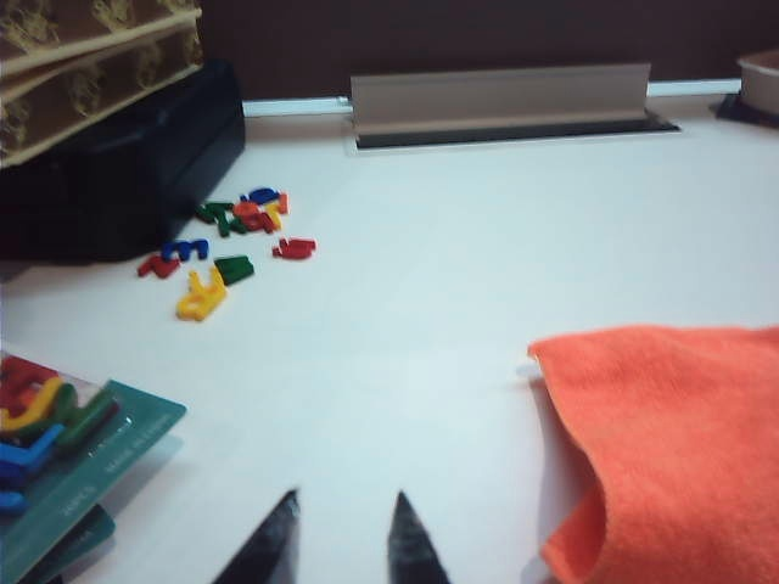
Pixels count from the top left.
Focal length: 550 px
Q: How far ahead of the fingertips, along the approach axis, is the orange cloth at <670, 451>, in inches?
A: 3.5 in
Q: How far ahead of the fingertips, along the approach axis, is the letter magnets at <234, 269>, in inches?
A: 11.2 in
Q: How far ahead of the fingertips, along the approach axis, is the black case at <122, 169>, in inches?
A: 12.1 in
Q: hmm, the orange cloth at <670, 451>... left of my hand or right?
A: right
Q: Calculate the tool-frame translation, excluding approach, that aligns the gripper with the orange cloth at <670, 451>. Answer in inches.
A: right by 4.3 in, down by 2.9 in
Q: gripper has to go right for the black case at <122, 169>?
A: nope
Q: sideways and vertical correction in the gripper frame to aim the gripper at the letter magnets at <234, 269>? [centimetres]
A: left by 11.1 cm, down by 9.5 cm
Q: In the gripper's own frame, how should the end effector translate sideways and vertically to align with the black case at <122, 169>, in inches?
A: left by 7.2 in, down by 1.2 in
